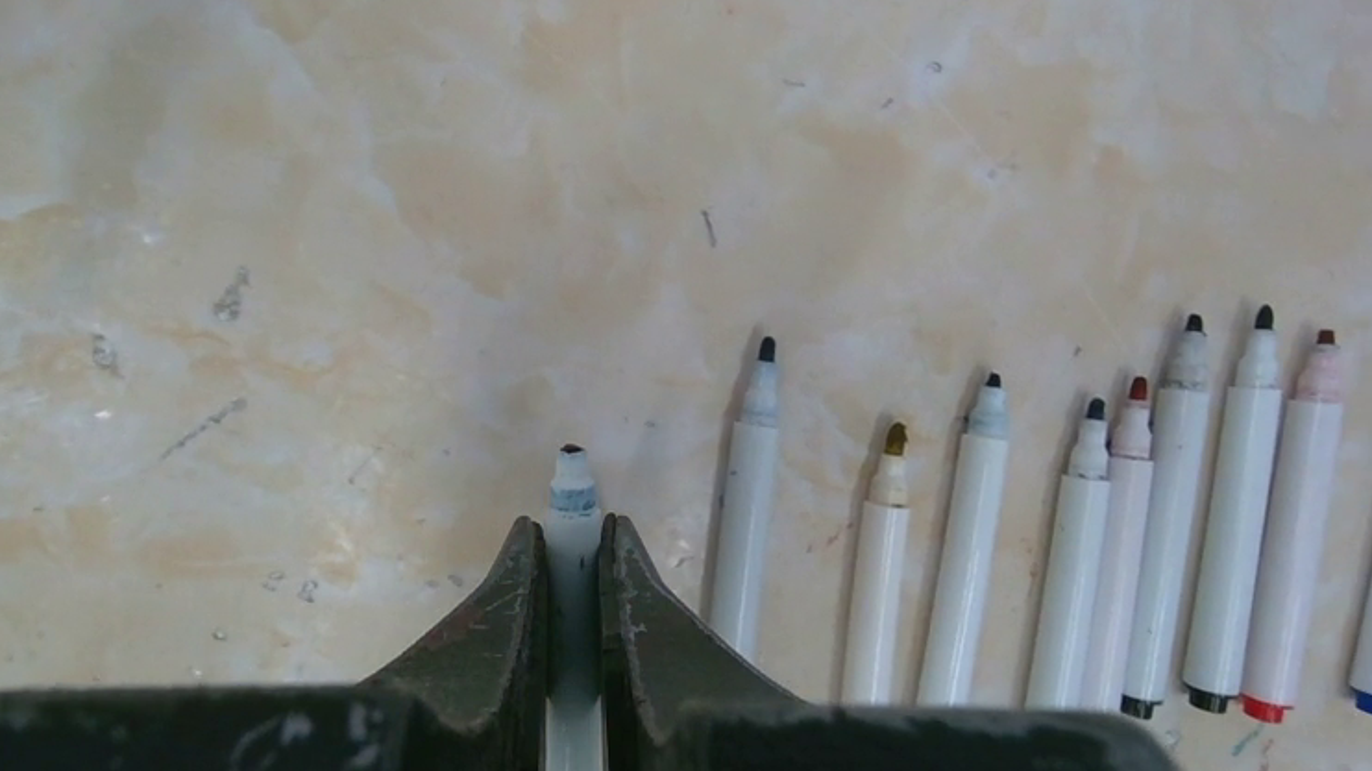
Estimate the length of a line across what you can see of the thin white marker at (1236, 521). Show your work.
True span ~ 8.8 cm
Endpoints: (1206, 710), (1270, 308)
Apparent span = sqrt((1270 - 1206)**2 + (710 - 308)**2) = 407 px
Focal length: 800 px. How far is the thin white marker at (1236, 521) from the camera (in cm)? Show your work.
Distance from the camera = focal length * true span / apparent span = 800 * 8.8 / 407 = 17.3 cm
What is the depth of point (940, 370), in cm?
16.4
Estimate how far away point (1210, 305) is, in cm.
17.0
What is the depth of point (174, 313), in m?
0.147
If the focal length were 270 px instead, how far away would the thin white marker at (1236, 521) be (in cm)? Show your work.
Distance from the camera = focal length * true span / apparent span = 270 * 8.8 / 407 = 5.8 cm
